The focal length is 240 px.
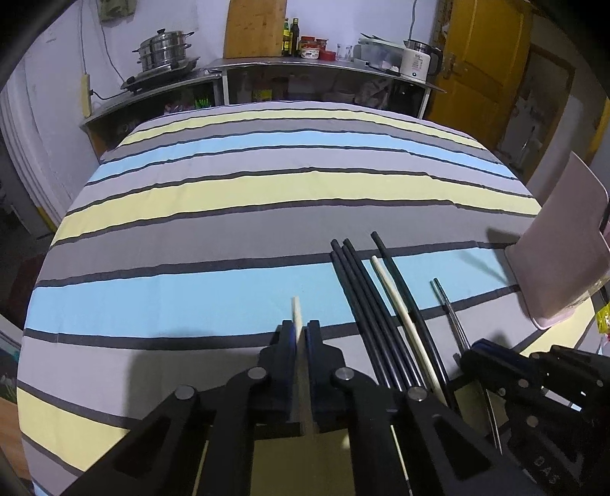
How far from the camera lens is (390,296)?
144 millimetres

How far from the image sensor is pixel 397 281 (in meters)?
0.149

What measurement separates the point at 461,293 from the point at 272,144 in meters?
0.244

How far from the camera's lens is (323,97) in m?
1.134

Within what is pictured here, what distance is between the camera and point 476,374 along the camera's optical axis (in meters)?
0.101

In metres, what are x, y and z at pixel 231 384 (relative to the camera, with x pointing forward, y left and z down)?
(0.074, 0.025, 0.042)

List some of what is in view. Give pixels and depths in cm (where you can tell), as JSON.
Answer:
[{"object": "pale wooden chopstick", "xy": [296, 310], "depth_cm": 13.4}, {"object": "yellow door", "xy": [477, 57]}]

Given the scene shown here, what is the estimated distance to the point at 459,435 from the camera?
43mm

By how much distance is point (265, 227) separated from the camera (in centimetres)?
17.0

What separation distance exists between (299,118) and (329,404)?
1.158ft

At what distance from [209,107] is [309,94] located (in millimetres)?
618

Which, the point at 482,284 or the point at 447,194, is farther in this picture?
the point at 447,194

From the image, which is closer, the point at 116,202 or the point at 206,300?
the point at 206,300

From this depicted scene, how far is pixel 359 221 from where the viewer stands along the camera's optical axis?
0.588ft

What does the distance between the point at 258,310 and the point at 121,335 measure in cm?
9.5

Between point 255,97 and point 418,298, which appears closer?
point 418,298

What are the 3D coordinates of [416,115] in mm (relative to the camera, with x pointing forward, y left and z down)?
(1014, -651, -859)

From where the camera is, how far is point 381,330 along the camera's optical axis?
0.130 m
